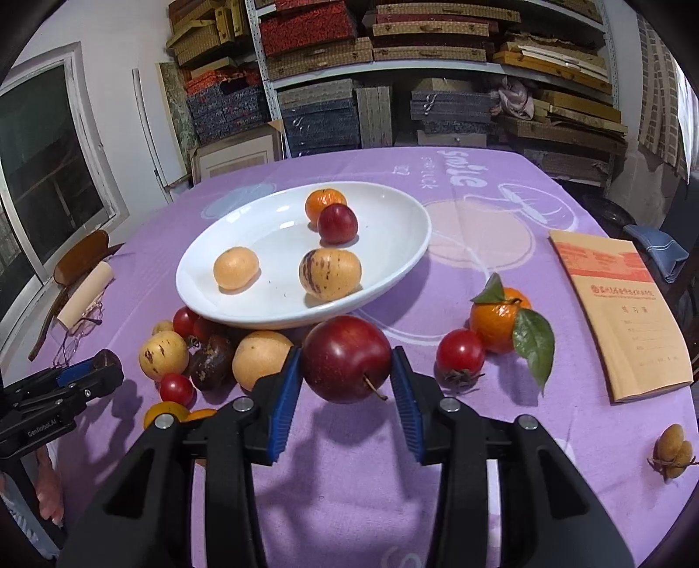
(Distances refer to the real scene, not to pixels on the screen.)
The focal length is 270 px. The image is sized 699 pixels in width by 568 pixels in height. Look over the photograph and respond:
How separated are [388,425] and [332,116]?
4.639 ft

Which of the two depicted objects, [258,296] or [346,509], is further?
[258,296]

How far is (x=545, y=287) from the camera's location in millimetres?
199

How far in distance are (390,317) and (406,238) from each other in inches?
3.49

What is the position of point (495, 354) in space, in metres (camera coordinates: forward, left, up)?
(0.164, -0.106, -0.047)

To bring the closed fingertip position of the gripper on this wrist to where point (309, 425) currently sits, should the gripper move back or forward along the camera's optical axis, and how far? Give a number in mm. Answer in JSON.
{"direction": "forward", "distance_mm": 22}

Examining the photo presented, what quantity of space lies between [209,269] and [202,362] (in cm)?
13.8

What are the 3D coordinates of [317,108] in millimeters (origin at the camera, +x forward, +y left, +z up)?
(1154, 140, 926)

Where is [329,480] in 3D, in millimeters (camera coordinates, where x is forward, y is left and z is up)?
(123, 9, -108)

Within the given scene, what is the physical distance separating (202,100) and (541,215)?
184.6cm

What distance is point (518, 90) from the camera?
0.870 meters

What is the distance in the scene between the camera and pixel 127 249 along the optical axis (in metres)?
0.454

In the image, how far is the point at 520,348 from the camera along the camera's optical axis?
0.125m

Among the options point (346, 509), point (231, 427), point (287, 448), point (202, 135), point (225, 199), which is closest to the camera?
point (231, 427)

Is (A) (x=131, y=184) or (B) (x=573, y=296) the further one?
(A) (x=131, y=184)

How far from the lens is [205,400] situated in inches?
6.70

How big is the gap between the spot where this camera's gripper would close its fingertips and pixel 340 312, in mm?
49

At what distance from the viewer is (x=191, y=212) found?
0.509 meters

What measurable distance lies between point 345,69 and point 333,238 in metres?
1.228

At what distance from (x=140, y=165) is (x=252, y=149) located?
0.684 metres

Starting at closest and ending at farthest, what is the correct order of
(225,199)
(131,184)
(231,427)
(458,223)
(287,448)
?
(231,427)
(287,448)
(458,223)
(225,199)
(131,184)

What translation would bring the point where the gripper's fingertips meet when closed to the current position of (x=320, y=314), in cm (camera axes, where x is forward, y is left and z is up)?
(3.3, 1.6, 2.1)

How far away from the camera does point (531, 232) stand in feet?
0.865

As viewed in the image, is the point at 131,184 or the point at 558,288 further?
the point at 131,184

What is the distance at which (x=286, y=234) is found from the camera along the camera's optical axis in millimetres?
315

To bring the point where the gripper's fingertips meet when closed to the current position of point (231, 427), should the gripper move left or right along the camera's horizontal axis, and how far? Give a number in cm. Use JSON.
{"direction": "left", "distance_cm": 3.4}

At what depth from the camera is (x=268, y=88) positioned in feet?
3.592
